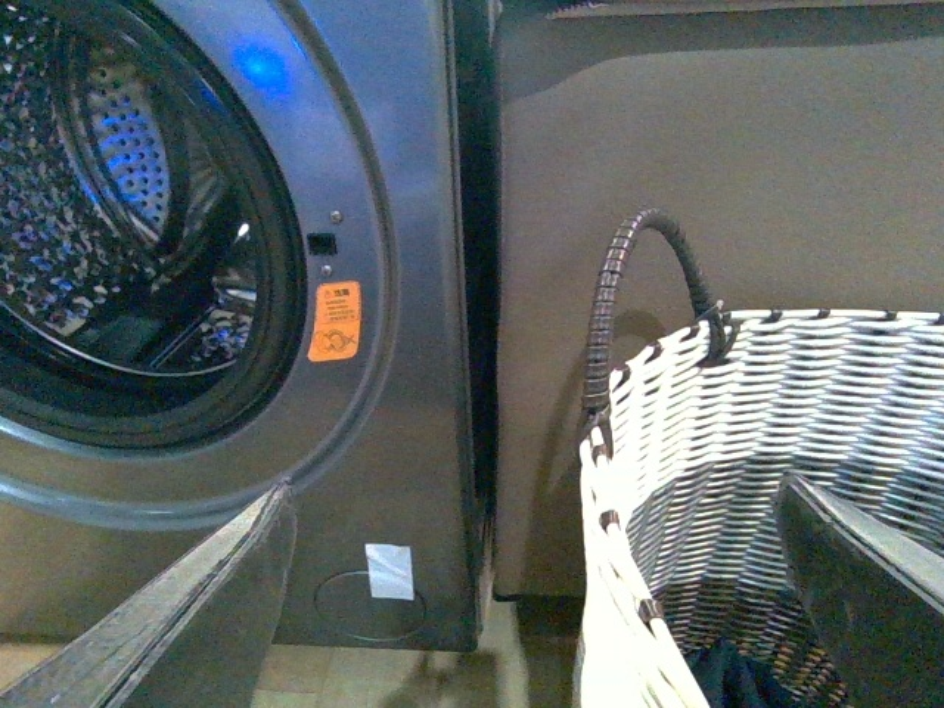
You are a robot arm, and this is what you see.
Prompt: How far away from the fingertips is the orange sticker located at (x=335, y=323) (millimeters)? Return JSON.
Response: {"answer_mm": 339}

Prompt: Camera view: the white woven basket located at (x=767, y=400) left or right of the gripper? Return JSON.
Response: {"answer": "right"}

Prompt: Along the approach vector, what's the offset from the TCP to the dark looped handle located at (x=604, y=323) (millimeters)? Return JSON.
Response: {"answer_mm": 167}

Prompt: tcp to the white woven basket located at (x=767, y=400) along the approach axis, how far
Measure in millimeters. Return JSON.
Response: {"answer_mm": 260}

